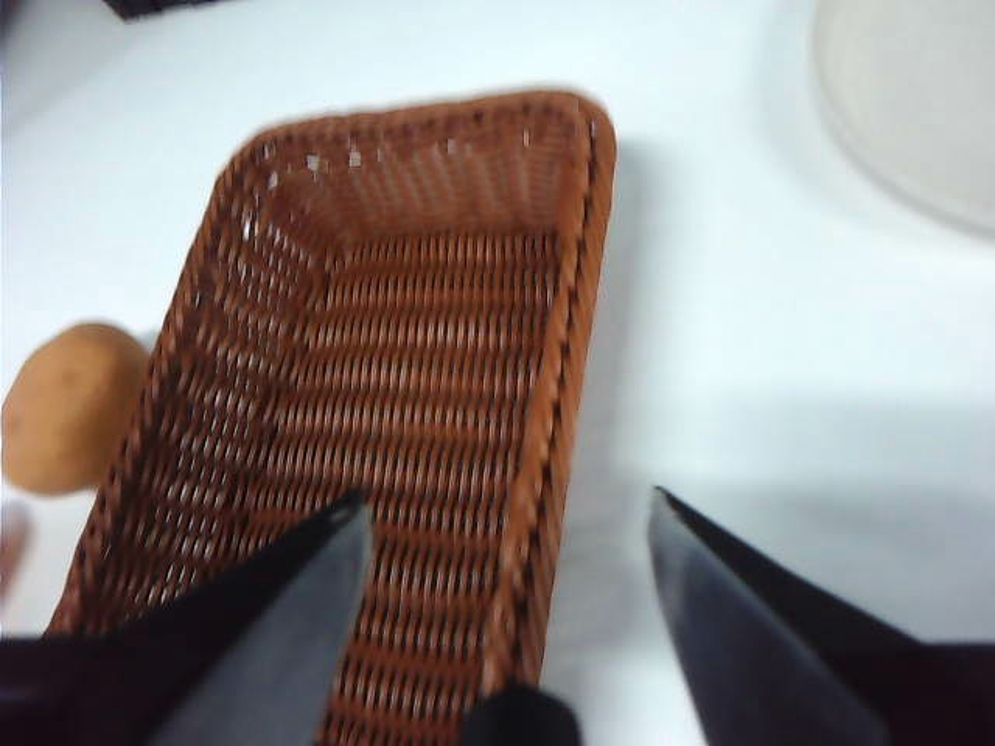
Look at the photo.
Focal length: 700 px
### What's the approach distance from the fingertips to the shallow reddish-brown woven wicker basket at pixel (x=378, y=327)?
22.7 centimeters

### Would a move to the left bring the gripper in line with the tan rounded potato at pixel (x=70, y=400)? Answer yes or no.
yes

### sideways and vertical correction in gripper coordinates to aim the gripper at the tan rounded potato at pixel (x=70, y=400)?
20.5 centimeters left, 5.9 centimeters down

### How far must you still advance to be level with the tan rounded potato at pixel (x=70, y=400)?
19.7 centimeters

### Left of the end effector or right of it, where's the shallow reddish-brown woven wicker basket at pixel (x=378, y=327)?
left

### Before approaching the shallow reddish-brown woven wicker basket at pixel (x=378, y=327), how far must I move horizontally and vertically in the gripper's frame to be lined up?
6.5 centimeters left, 3.3 centimeters down

